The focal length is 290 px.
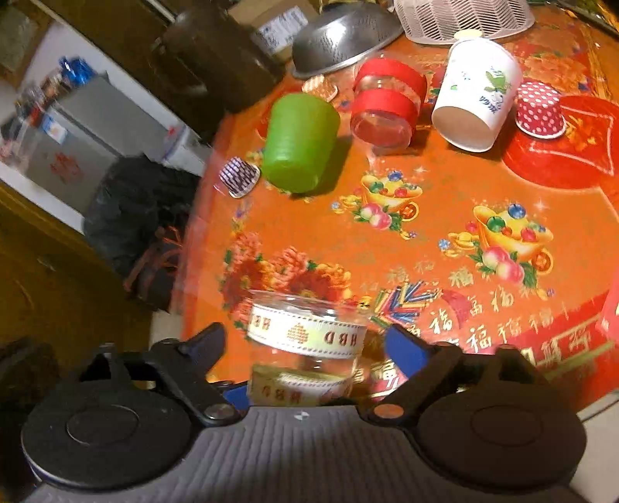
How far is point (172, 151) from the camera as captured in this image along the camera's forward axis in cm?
116.4

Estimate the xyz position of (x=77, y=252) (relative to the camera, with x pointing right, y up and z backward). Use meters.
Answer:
(-1.326, 0.036, -1.295)

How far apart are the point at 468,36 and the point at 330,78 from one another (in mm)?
231

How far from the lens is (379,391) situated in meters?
0.16

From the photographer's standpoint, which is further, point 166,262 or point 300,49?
point 166,262

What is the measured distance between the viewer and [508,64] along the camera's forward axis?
0.451 feet

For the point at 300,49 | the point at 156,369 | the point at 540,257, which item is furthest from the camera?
the point at 300,49

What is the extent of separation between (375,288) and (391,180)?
0.10 m

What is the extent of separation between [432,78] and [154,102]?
177.0cm

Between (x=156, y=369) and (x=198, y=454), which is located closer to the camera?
(x=198, y=454)

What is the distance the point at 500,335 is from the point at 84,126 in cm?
156.3

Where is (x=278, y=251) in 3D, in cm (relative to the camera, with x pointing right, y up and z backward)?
(-2.5, 0.7, -27.0)

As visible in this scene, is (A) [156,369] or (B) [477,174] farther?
(B) [477,174]

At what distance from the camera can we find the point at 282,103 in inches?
10.11

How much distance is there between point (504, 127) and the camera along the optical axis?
7.16 inches

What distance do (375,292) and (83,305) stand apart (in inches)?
68.34

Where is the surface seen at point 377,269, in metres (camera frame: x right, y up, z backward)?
(0.051, -0.007, -0.202)

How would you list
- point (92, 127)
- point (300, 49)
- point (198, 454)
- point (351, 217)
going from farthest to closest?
point (92, 127)
point (300, 49)
point (351, 217)
point (198, 454)

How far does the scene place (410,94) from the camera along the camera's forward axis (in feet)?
0.65

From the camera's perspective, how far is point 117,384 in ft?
0.19

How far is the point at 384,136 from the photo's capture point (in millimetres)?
220

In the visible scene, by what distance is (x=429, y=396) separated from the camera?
6.3cm

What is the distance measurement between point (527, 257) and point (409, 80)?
165 millimetres
